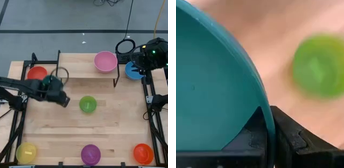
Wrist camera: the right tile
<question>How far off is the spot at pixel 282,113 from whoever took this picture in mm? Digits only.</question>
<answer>95</answer>
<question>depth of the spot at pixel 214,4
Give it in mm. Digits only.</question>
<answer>365</answer>
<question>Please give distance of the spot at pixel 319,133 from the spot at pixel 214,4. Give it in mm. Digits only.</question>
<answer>339</answer>
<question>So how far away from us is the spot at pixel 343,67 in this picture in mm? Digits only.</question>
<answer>343</answer>
